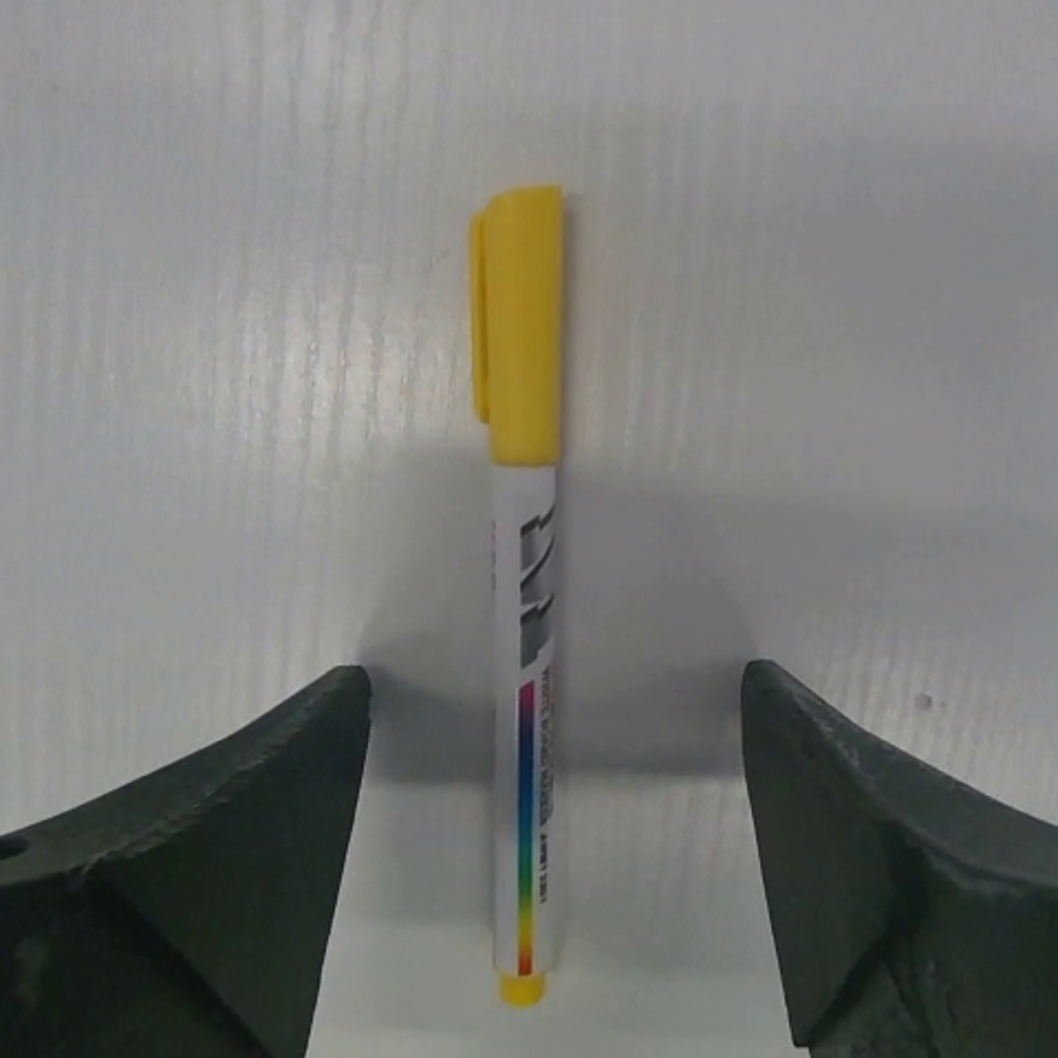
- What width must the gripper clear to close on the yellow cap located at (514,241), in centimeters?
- About 1.4 centimeters, judging by the image.
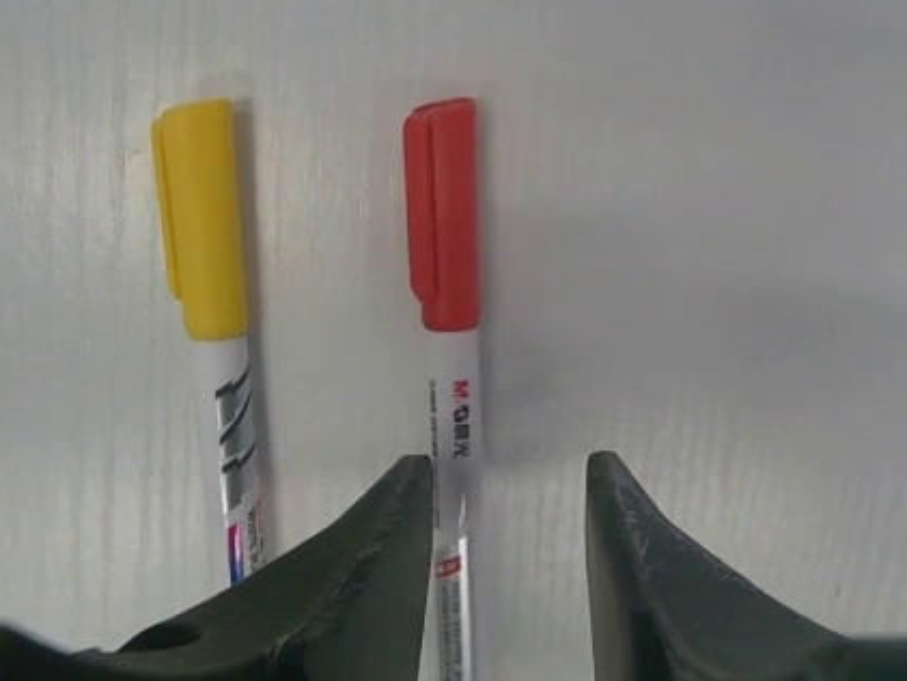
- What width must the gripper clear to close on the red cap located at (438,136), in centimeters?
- About 1.2 centimeters, judging by the image.
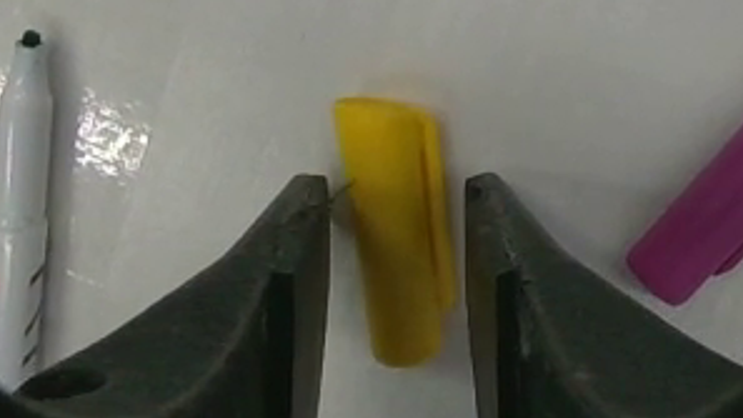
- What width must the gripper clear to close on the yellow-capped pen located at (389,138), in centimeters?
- About 1.4 centimeters, judging by the image.
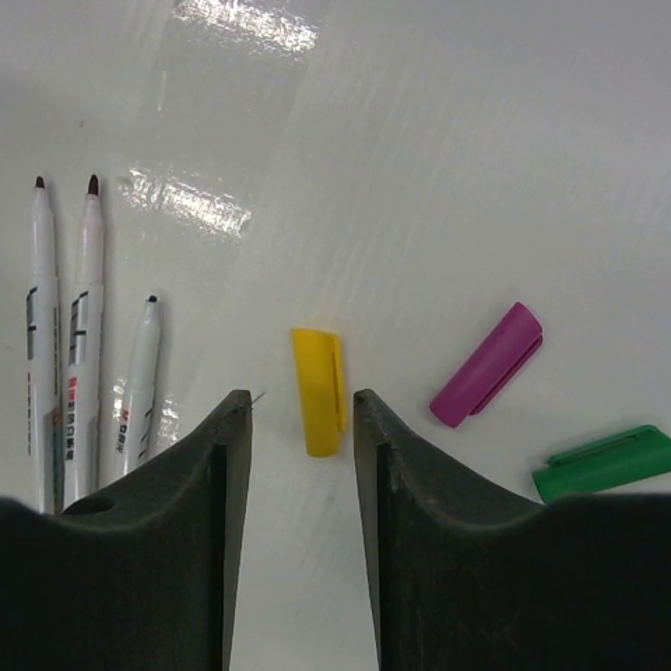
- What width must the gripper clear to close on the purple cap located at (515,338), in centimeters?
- About 1.4 centimeters, judging by the image.
